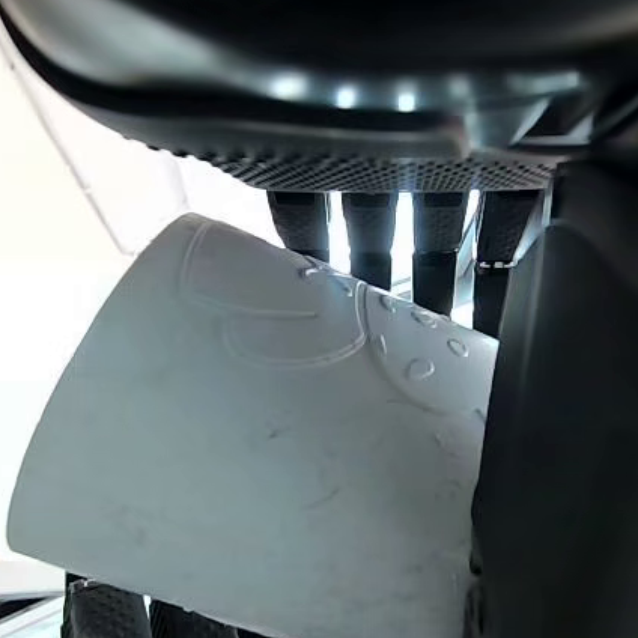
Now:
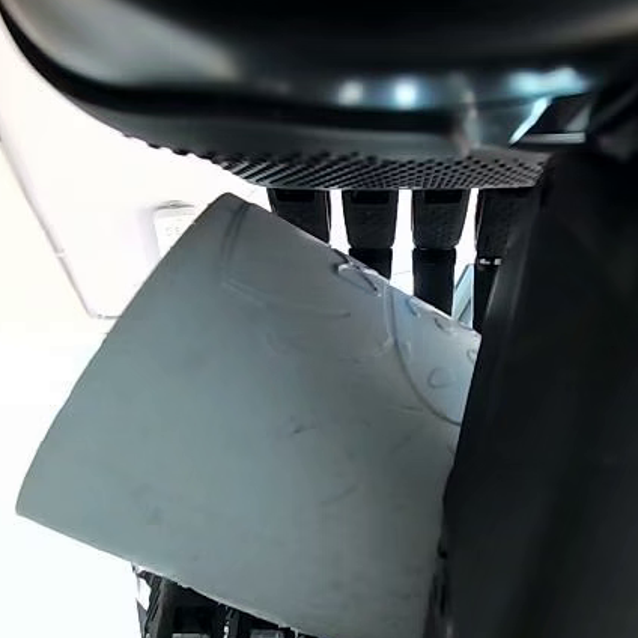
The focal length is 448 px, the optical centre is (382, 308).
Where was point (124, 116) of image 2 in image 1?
on the gripper
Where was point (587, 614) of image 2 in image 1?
on the gripper
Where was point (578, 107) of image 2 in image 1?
on the gripper
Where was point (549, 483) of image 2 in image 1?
on the gripper
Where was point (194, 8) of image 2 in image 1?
on the gripper
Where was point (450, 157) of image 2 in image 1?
on the gripper
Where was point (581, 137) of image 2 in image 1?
on the gripper
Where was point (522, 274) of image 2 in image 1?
on the gripper
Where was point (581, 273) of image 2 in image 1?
on the gripper
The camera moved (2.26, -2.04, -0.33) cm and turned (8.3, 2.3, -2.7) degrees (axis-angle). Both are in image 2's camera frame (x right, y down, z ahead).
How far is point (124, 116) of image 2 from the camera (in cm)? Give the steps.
Match in image 1: it moves with the camera, so can't triangulate
Depth by eye ≈ 5.6 cm
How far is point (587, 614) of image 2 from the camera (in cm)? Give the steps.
Match in image 1: it moves with the camera, so can't triangulate
Depth by eye ≈ 4.5 cm
